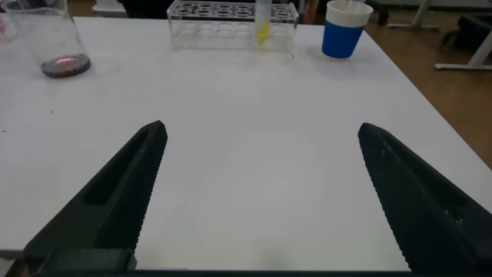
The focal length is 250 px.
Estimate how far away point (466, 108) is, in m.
1.638
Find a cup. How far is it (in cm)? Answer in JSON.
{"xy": [347, 12], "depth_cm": 41.3}
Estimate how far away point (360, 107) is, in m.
0.377
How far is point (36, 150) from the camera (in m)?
0.294
